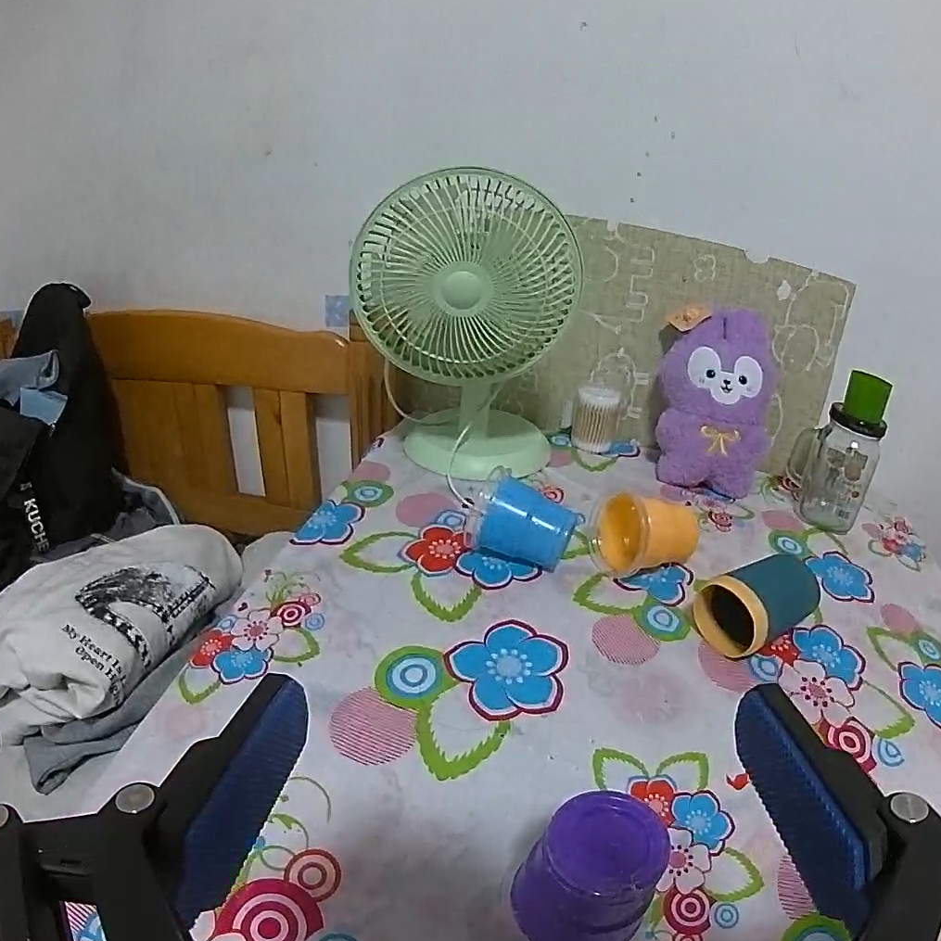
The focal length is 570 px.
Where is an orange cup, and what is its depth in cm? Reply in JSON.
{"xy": [647, 532], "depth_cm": 45.8}
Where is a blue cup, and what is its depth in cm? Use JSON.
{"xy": [522, 521], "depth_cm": 47.0}
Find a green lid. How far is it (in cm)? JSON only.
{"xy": [868, 397], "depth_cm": 53.4}
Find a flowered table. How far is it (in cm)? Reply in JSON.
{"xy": [513, 767], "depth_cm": 32.3}
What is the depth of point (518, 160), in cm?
58.9
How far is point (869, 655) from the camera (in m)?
0.42
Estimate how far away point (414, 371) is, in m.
0.55
